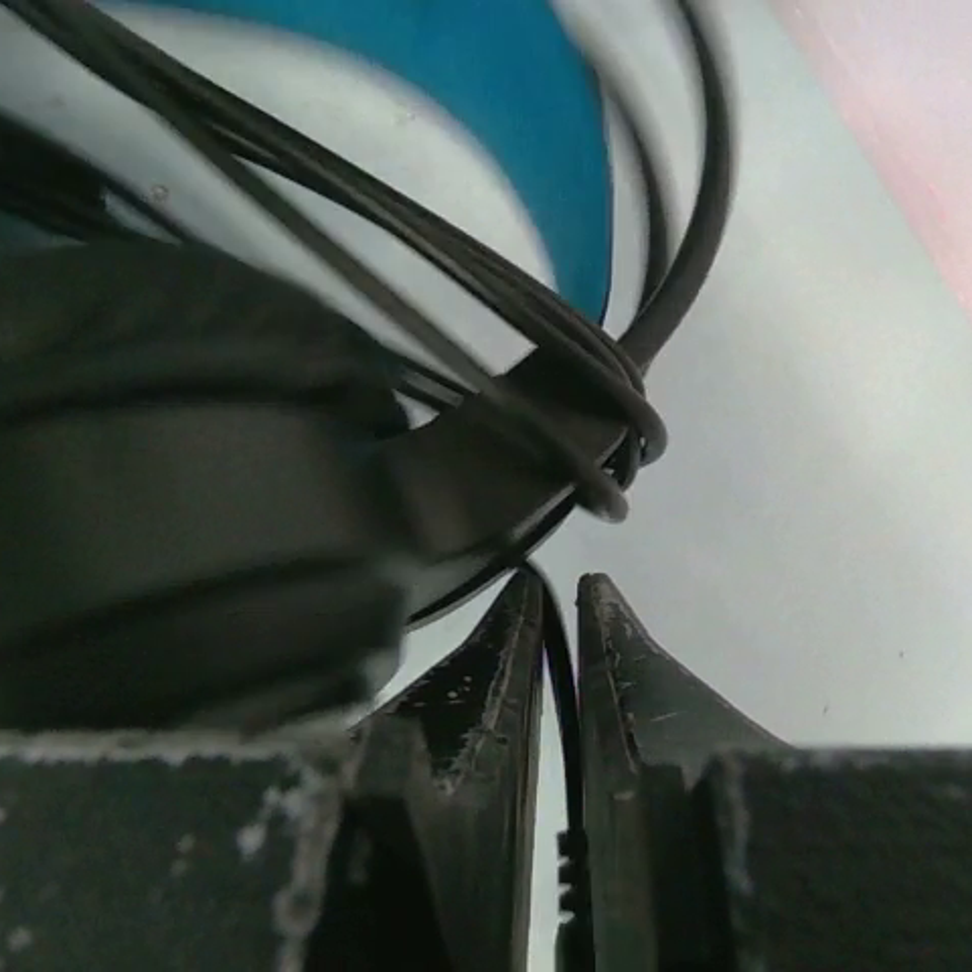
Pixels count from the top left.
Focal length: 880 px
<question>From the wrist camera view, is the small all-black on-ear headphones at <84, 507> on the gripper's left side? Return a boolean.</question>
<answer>true</answer>
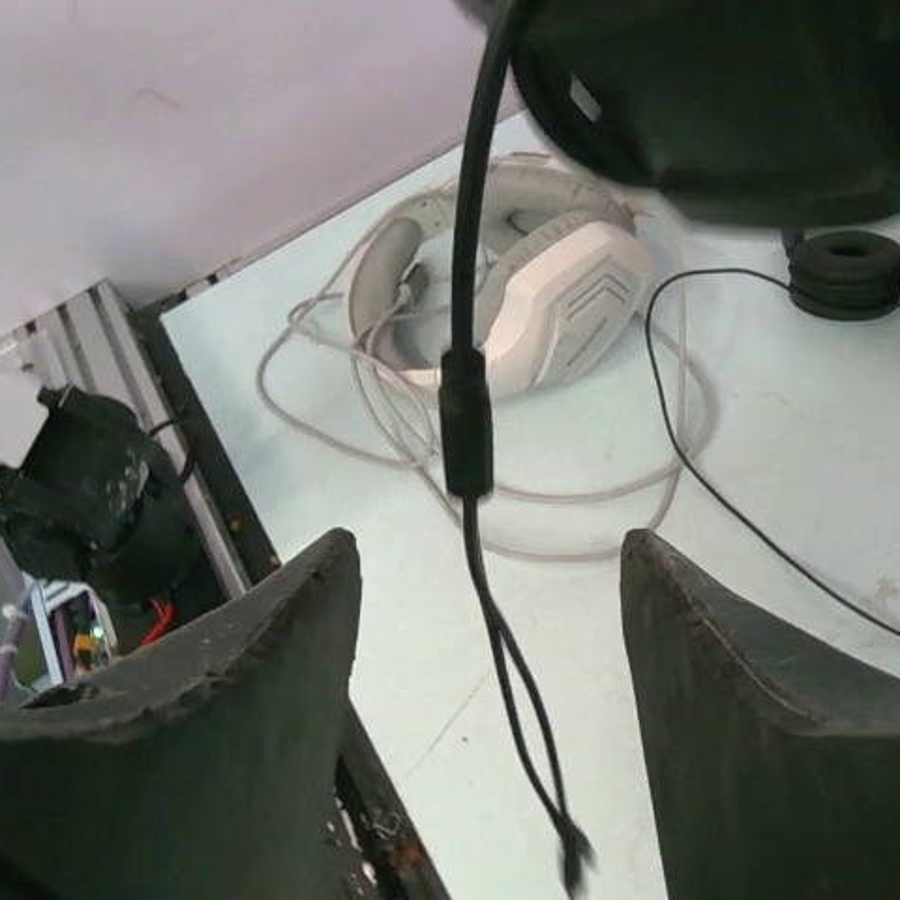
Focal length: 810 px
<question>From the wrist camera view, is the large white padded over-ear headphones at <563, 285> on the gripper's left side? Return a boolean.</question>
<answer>false</answer>
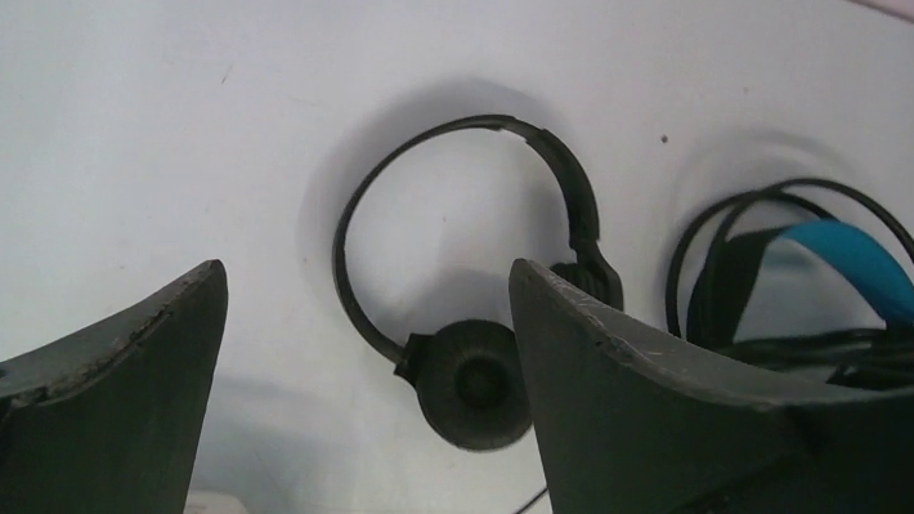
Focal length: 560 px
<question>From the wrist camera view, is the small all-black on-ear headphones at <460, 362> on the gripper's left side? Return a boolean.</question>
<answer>false</answer>
